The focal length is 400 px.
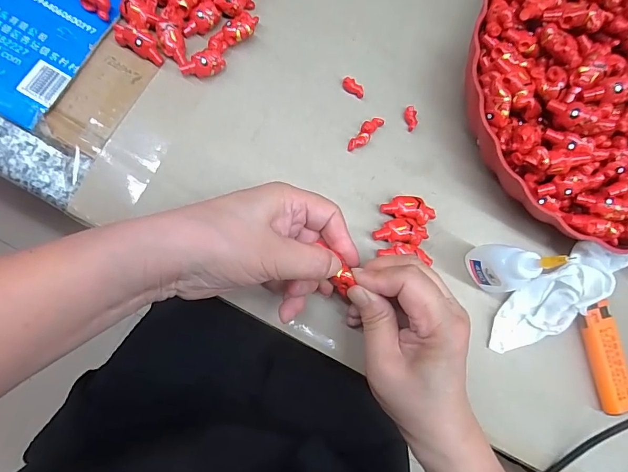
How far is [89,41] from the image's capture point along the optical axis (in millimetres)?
278

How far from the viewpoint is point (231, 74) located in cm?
29.2

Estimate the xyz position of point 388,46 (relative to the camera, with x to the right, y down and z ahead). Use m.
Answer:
(0.060, -0.152, 0.317)

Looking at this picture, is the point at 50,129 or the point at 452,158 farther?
the point at 452,158

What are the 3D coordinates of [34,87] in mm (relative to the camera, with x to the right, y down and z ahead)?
(-187, -99, 265)

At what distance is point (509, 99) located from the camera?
25.5 centimetres

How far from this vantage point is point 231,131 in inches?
11.18

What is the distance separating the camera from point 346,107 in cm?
30.1

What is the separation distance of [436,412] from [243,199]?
16.1cm

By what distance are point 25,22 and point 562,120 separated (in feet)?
1.197

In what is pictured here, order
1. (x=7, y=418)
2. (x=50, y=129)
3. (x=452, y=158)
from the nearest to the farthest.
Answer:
1. (x=50, y=129)
2. (x=452, y=158)
3. (x=7, y=418)

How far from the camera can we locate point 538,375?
29.3 centimetres

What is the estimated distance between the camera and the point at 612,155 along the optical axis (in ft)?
0.812

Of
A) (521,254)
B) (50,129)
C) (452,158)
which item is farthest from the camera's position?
(452,158)

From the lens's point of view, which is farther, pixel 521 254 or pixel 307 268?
pixel 521 254

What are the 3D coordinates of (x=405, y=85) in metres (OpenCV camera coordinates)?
(0.073, -0.119, 0.313)

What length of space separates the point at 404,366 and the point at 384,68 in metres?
0.225

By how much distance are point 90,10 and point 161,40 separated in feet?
0.177

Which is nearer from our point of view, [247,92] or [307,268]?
[307,268]

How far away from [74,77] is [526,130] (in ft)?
1.008

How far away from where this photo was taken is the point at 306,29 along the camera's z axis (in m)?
0.308

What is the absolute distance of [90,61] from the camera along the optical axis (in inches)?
10.90

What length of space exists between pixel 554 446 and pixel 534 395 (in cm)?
3.7
